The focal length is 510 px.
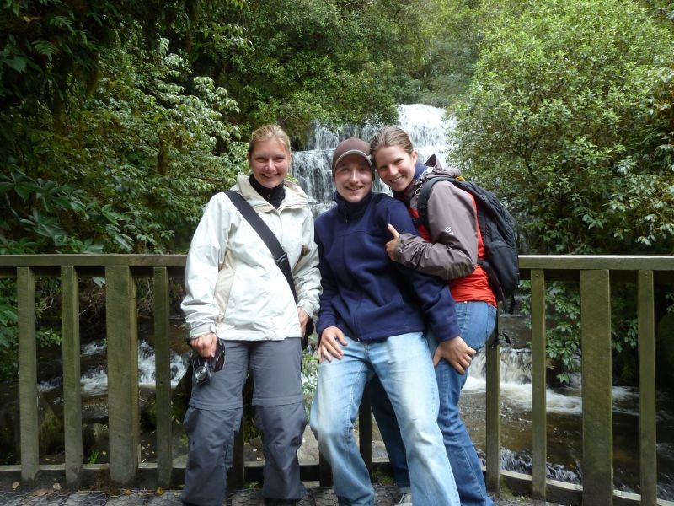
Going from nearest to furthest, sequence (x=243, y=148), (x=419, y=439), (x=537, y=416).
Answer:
1. (x=419, y=439)
2. (x=537, y=416)
3. (x=243, y=148)

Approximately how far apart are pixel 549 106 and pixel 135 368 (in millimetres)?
8036

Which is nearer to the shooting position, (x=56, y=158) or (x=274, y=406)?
(x=274, y=406)

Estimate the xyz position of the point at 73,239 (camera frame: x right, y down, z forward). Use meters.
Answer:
(-1.80, -0.10, 3.46)

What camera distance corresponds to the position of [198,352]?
2.15 m

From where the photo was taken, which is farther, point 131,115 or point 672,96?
point 672,96

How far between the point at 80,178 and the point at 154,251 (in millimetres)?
2177

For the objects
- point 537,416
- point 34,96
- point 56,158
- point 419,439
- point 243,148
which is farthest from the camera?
point 243,148

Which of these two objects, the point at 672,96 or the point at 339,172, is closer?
the point at 339,172

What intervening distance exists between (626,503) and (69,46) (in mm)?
4066

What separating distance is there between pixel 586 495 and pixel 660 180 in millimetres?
6838

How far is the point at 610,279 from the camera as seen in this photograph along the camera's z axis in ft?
7.93

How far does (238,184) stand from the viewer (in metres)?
2.40

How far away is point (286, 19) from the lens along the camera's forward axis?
16250 millimetres

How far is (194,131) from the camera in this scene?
6352 millimetres

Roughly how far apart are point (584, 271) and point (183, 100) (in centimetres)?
578

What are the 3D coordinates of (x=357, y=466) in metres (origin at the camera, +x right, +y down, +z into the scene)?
(0.09, 0.93, 2.20)

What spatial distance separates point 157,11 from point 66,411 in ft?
9.62

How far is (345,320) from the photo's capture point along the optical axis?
7.43 feet

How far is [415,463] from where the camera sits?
81.0 inches

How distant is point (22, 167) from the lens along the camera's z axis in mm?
3396

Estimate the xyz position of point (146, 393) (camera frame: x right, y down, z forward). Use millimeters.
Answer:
(-2728, 2005, 7234)

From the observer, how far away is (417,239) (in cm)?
211
